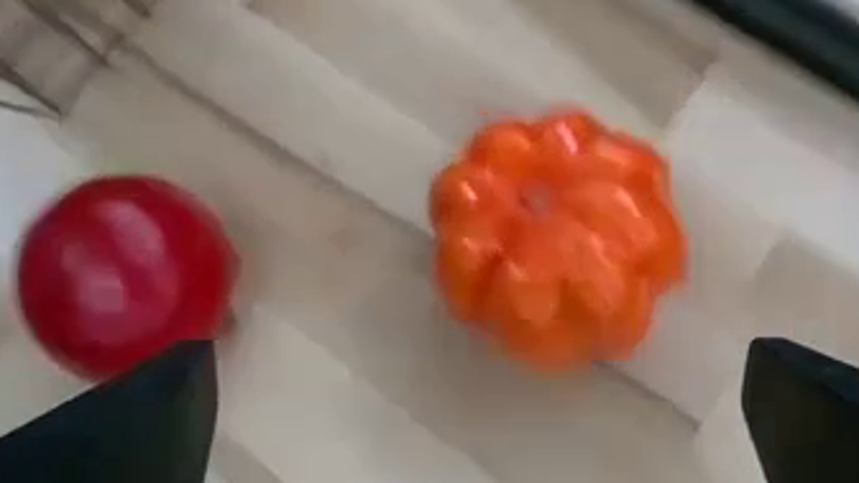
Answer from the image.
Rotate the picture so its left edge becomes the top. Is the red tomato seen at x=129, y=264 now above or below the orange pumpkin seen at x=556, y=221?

above

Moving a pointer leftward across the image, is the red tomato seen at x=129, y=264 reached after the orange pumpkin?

yes

